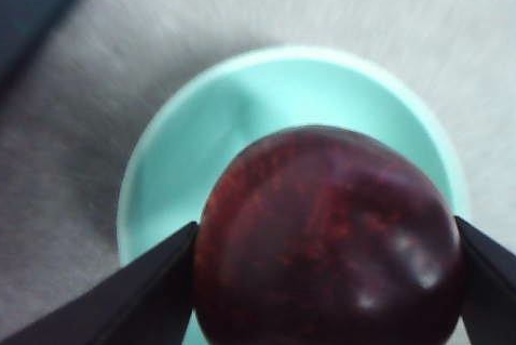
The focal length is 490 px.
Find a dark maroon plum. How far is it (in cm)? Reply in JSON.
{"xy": [329, 271], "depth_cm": 9.3}
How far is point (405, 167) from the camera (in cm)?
10.9
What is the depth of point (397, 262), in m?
0.094
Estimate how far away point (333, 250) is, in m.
0.093
